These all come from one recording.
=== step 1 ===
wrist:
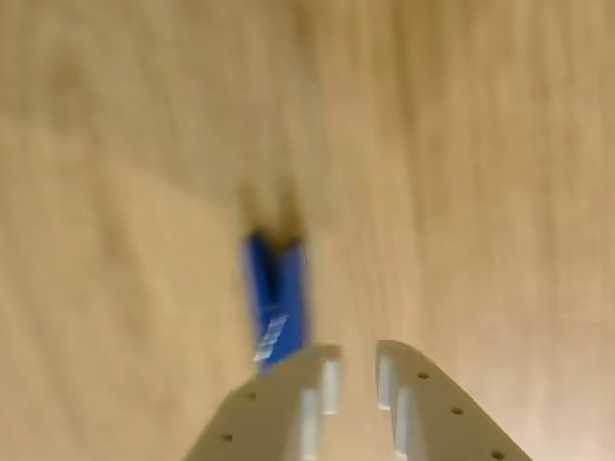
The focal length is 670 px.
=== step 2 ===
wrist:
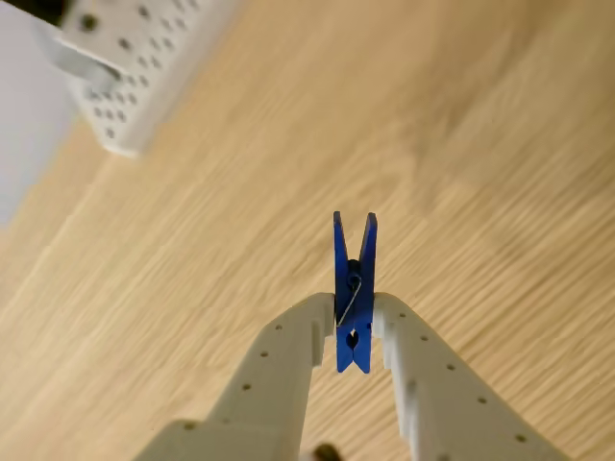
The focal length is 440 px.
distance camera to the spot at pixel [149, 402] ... 0.28 m
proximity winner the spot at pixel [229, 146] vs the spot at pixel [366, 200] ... the spot at pixel [366, 200]
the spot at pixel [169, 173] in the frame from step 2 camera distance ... 0.29 m
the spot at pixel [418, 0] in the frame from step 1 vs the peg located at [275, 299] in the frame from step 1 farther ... the peg located at [275, 299] in the frame from step 1
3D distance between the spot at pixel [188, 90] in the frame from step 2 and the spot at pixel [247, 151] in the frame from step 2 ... 0.07 m
